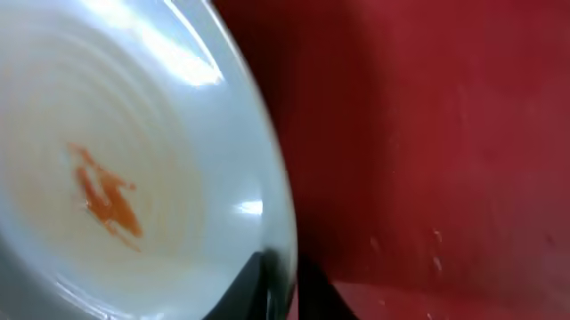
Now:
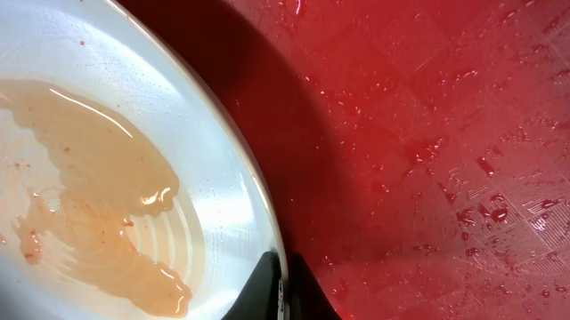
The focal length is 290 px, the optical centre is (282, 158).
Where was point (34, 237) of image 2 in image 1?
out of view
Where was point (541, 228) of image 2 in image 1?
out of view
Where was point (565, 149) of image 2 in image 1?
out of view
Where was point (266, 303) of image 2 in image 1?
on the gripper
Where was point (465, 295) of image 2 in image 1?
out of view
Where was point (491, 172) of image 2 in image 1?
out of view
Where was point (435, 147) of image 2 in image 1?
out of view
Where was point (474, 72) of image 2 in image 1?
out of view
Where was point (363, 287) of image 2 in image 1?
out of view
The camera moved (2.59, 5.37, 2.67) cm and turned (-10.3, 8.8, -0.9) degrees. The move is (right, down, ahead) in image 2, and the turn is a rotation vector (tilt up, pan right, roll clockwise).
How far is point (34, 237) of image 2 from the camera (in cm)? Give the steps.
In image 1: out of view, so can't triangulate
Estimated depth ≈ 12.3 cm
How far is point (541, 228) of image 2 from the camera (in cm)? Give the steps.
In image 1: out of view, so can't triangulate
Estimated depth ≈ 7.7 cm
